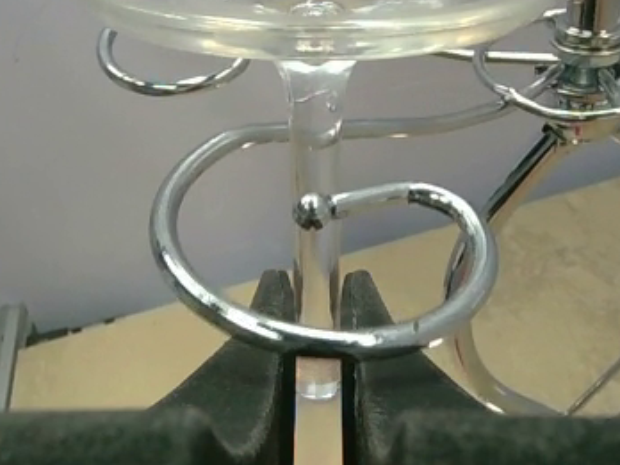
the depth at pixel (253, 107)?
(1) 58.2 centimetres
(2) 94.2 centimetres
(3) 246.3 centimetres
(4) 152.3 centimetres

1

How much distance separates the camera from pixel (613, 344)?
(1) 85.6 centimetres
(2) 49.8 centimetres
(3) 29.0 centimetres
(4) 147.2 centimetres

2

Give the depth of pixel (549, 403) relative to the camera.
(1) 46.9 centimetres
(2) 99.5 centimetres
(3) 210.8 centimetres
(4) 22.1 centimetres

1

Pixel (603, 70) is how far from the camera?
(1) 9.0 centimetres
(2) 16.3 centimetres
(3) 29.3 centimetres
(4) 52.9 centimetres

2

